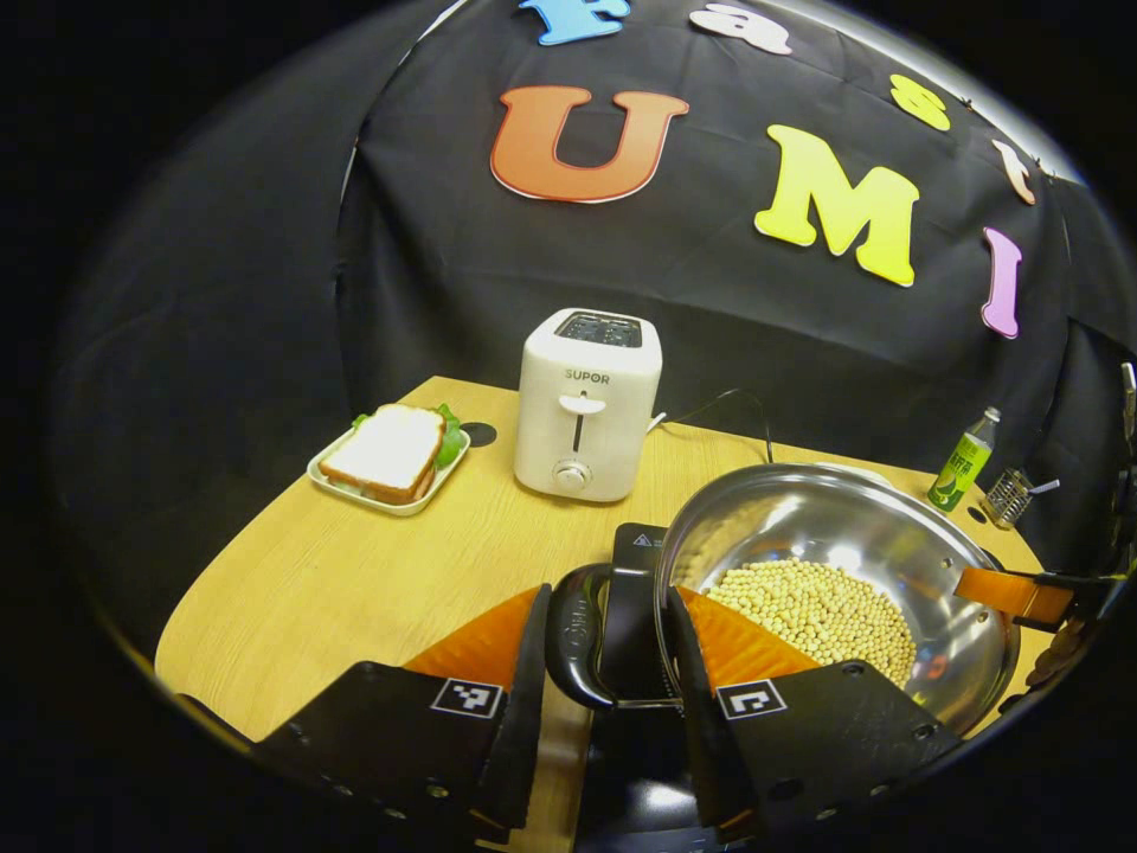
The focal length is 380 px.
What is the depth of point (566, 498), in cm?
35.5
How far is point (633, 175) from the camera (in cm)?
45.9
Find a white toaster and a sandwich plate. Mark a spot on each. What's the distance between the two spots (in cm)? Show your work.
White toaster: pixel (590, 371), depth ~ 28.5 cm
Sandwich plate: pixel (347, 493), depth ~ 25.9 cm
Gap in the image plane ~ 23.9 cm
Depth gap = 28.5 - 25.9 = 2.6 cm
Total distance = sqrt(gap in the image plane**2 + depth gap**2) = sqrt(23.9**2 + 2.6**2) = 24.0 cm
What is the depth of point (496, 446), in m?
0.408
